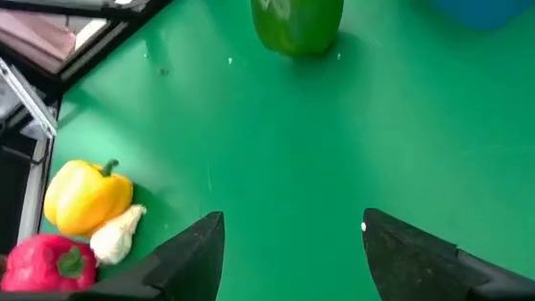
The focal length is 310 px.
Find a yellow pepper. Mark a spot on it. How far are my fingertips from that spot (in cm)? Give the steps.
Where the fingertips would meet: at (289, 224), depth ≈ 10.9 cm
Yellow pepper: at (88, 196), depth ≈ 31.7 cm
Ahead = object depth − fingertip depth = 31.7 − 10.9 = 20.8 cm
Right of the fingertips ≈ -18.5 cm
Down from the fingertips ≈ 0.7 cm
Straight-line distance = √(ahead² + right² + down²) = √(20.8² + (-18.5)² + 0.7²) = 27.8 cm
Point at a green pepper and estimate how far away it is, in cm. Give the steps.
Position in the image: (295, 23)
Edge pixels: (255, 27), (338, 27)
Size in pixels = 338 − 255 = 83 px
Physical size ≈ 7.6 cm
Depth = focal length × physical size ÷ size in pixels = 310 × 7.6 ÷ 83 = 28.4 cm
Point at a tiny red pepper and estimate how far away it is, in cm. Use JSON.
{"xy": [52, 261], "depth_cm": 30.8}
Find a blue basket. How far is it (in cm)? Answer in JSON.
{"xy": [483, 14], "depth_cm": 22.0}
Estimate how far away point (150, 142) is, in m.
0.40
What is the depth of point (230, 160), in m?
0.31
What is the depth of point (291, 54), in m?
0.29
